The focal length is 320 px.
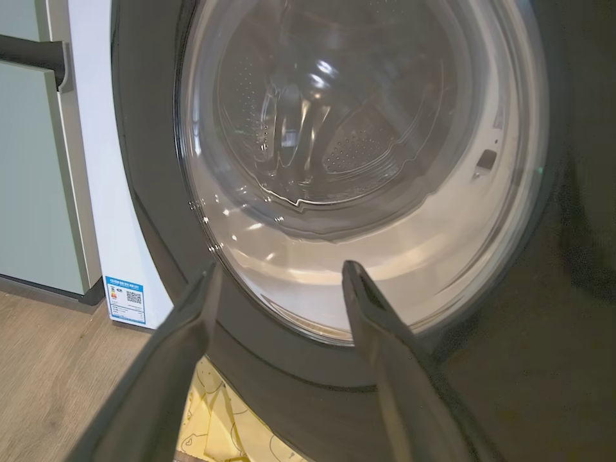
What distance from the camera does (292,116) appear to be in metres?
0.372

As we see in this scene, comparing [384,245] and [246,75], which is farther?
[384,245]

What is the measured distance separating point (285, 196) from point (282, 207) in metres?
0.017

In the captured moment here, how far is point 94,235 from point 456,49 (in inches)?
21.61

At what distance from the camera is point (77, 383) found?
500 millimetres

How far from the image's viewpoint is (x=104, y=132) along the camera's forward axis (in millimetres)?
362

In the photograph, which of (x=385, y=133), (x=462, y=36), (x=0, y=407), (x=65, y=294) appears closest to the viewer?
(x=462, y=36)

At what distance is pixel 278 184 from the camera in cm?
41.8

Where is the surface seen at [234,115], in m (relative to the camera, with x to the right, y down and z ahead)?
(-0.087, -0.137, 0.365)

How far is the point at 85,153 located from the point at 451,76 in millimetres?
445

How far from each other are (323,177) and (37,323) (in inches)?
24.52

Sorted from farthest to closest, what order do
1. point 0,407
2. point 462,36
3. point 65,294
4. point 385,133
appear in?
point 65,294
point 0,407
point 385,133
point 462,36

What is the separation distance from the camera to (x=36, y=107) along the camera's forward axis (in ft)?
1.130

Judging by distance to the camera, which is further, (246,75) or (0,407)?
(0,407)

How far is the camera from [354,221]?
440mm

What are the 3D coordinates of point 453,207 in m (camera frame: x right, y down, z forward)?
(0.185, -0.030, 0.415)

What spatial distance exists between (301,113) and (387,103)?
9.8 centimetres

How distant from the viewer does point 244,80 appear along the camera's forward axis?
0.344 metres

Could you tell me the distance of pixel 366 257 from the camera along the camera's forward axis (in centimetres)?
46.1

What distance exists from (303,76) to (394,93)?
0.102 metres

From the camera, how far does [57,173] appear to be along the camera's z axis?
1.301 ft

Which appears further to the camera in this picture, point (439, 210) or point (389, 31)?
point (439, 210)

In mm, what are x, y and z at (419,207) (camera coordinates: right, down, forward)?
(144, -30, 419)
